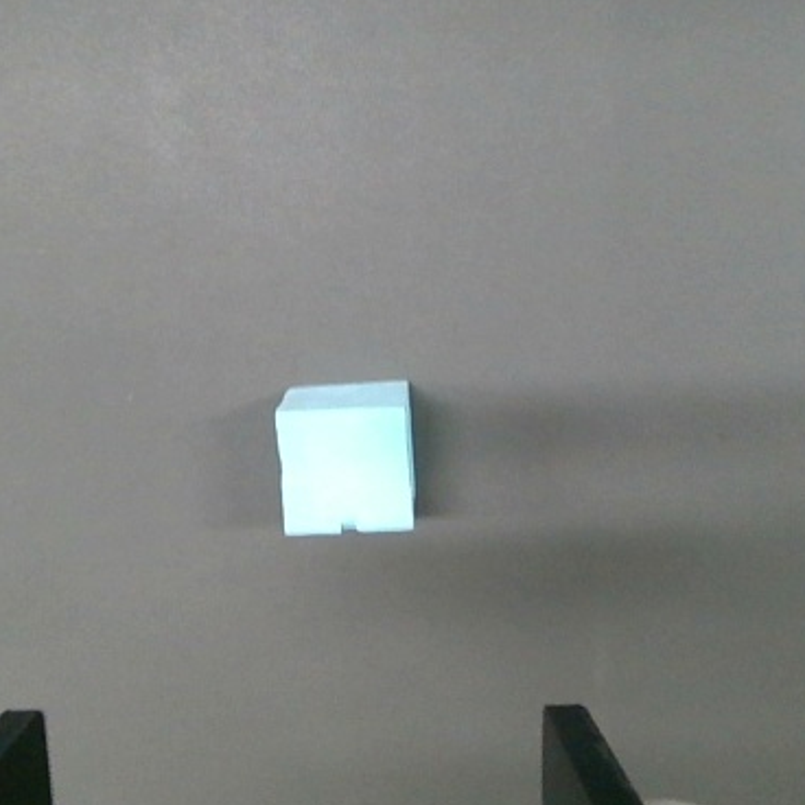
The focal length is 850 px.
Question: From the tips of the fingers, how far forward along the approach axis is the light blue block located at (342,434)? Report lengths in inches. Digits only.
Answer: 8.4

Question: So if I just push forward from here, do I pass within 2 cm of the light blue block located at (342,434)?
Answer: No.

